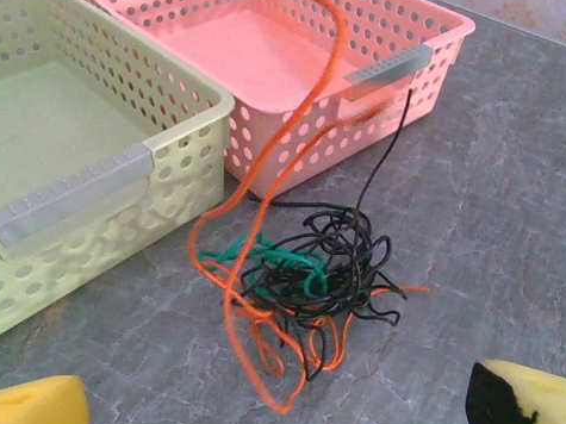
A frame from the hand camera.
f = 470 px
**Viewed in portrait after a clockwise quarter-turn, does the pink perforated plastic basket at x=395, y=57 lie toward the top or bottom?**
bottom

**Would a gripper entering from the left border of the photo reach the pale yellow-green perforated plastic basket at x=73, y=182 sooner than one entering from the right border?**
yes

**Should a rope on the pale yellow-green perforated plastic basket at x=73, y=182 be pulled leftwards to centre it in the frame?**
no

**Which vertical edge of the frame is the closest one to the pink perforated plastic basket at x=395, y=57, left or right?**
right

